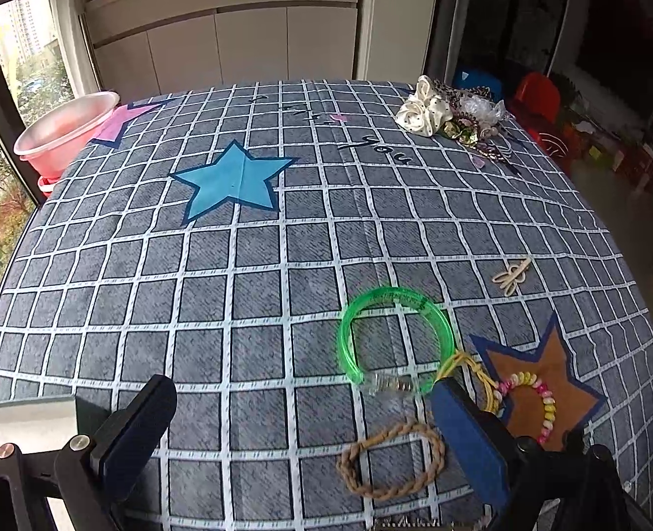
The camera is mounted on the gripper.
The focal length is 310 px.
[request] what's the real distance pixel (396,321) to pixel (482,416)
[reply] 12.8 centimeters
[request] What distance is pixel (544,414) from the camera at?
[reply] 16.2 centimeters
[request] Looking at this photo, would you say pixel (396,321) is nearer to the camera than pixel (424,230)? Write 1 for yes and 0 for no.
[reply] 1
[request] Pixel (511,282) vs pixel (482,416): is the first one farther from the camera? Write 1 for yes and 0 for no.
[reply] 1
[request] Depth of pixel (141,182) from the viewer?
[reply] 27.5 centimeters
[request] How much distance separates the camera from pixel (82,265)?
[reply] 20.8 centimeters
